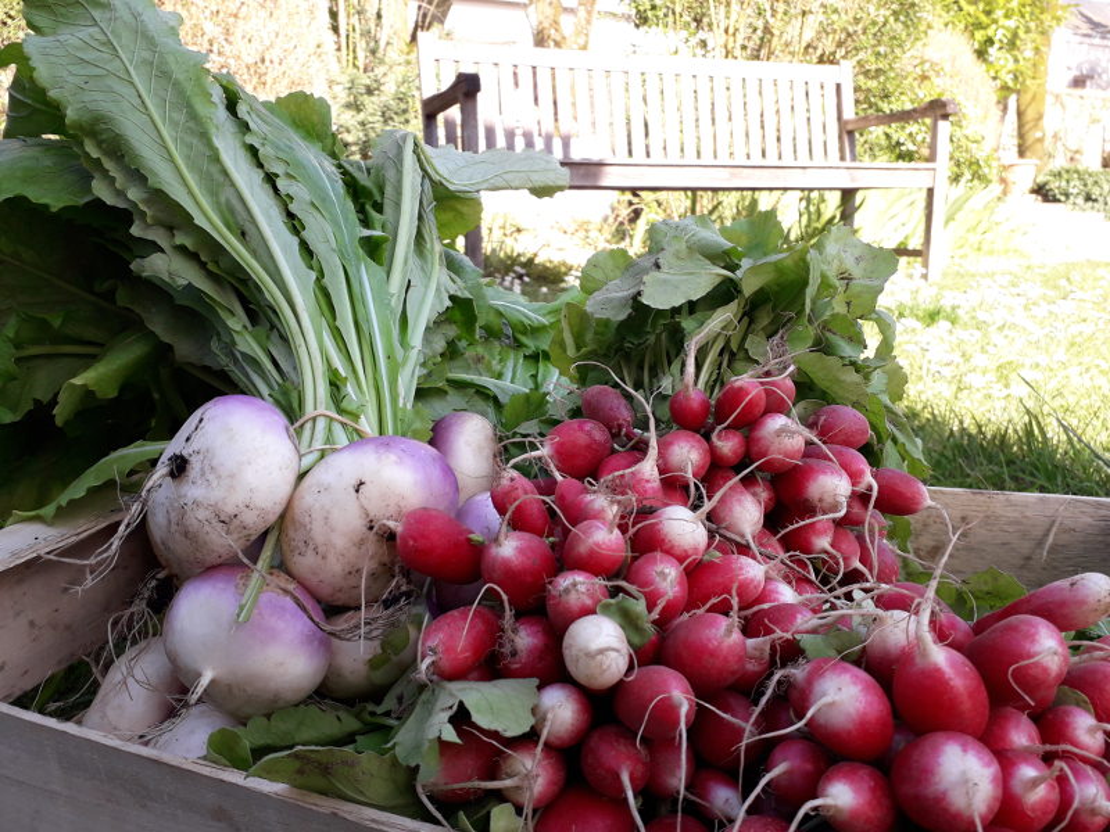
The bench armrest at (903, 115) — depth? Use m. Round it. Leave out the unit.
3.86
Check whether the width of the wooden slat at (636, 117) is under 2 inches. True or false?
true
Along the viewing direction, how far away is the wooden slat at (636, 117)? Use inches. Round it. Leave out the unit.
148
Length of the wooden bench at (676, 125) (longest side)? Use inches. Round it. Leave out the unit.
60
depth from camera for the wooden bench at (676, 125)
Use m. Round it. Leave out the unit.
3.80
